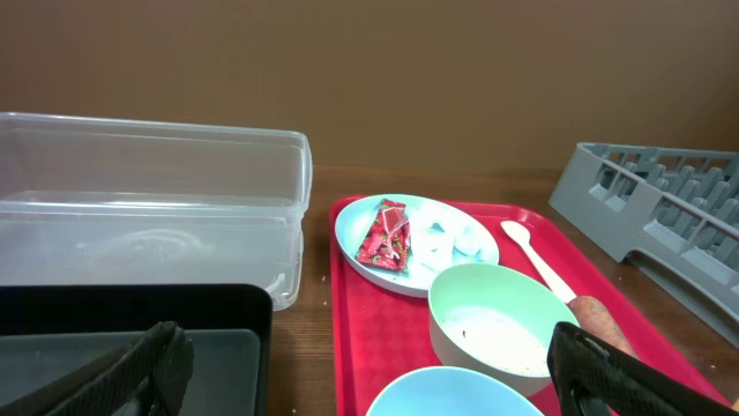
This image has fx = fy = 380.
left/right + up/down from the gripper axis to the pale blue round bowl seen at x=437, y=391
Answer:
44 millimetres right / 137 millimetres down
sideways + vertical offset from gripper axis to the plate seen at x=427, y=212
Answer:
74 millimetres right / 142 millimetres down
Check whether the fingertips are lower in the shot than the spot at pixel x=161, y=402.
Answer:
no
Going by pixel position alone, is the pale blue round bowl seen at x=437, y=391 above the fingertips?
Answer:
no
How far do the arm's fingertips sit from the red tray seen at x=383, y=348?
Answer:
226 millimetres
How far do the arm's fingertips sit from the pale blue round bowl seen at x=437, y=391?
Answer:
171 millimetres
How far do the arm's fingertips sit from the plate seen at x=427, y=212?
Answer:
392 millimetres
